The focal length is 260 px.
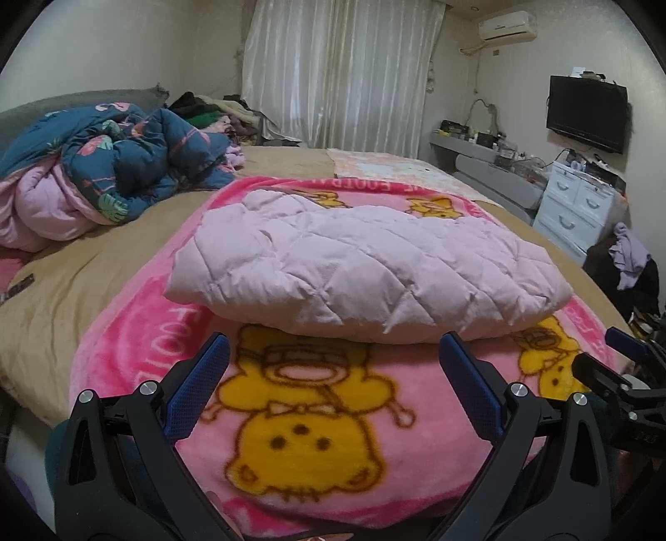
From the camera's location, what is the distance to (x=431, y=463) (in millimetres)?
183

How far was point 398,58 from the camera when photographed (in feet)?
7.014

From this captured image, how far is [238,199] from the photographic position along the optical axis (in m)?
0.702

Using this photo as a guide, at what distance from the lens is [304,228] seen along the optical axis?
338 mm

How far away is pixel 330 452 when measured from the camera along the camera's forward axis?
194mm

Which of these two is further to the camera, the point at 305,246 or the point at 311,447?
the point at 305,246

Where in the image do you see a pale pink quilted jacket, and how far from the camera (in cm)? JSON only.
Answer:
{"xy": [362, 275], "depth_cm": 25.9}

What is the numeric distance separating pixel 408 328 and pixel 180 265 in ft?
0.825

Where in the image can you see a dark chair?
(602, 271)

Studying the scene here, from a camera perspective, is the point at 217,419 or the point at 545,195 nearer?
the point at 217,419

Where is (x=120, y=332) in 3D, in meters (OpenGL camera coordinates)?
(-0.290, -0.093, -0.253)

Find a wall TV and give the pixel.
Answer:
(587, 112)

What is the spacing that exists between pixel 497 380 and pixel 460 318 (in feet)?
0.702

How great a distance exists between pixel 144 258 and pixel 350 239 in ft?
1.442

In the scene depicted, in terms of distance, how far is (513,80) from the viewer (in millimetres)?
1577

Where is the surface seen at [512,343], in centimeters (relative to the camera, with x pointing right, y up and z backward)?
(26.6, -11.7, -29.8)

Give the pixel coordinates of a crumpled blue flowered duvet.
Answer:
(112, 175)

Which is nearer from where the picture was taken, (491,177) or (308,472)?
(308,472)

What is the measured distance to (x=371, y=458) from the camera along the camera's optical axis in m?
0.190

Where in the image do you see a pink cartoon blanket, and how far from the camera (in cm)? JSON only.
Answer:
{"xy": [299, 420], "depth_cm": 21.6}

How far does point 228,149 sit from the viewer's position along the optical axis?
100.5cm

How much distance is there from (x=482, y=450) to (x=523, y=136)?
258.4cm
